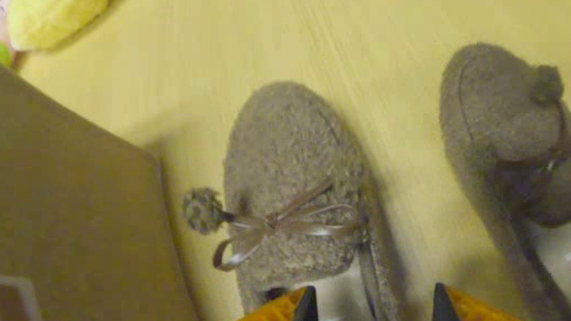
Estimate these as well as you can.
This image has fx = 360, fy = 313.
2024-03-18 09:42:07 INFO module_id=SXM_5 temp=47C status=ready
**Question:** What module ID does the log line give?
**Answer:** The module ID is SXM_5.

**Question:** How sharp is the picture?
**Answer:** Soft and slightly blurry.

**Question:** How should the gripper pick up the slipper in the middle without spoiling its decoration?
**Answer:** Grip it gently by the side or edge of the opening, keeping clear of the ribbon and pom-pom.

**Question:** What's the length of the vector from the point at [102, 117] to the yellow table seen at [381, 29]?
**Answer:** 26.8 centimetres

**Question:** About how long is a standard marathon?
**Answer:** A standard marathon is about 42.2 kilometres long.

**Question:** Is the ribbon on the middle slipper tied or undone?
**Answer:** The ribbon is tied in a bow.

